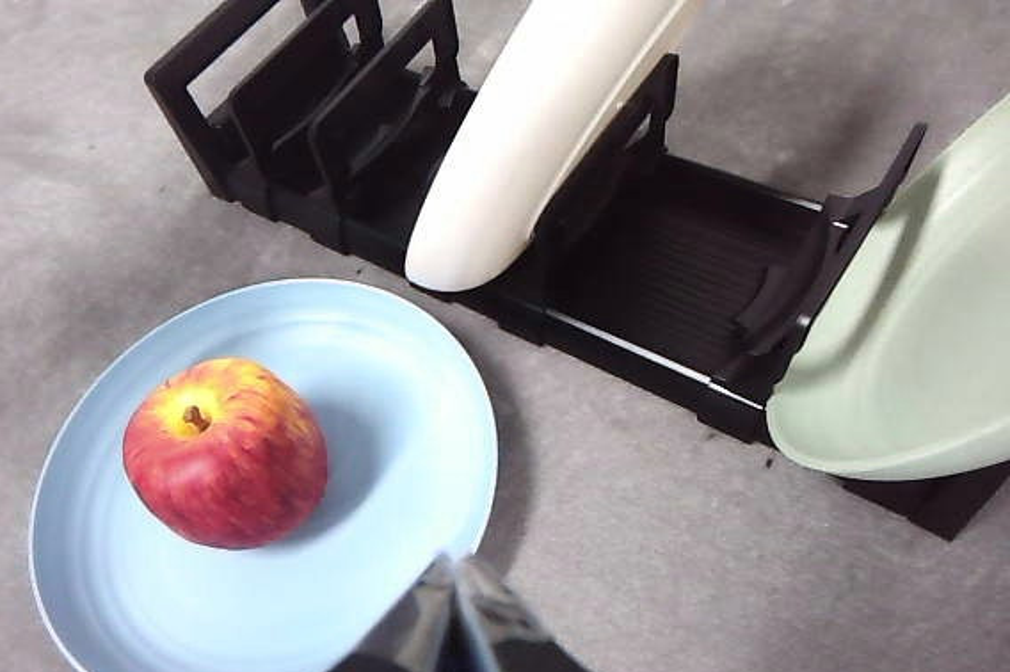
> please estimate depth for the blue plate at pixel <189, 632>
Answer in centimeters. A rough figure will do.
32 centimeters
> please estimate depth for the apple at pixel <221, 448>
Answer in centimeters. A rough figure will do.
28 centimeters
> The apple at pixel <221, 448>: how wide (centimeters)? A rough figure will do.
8 centimeters
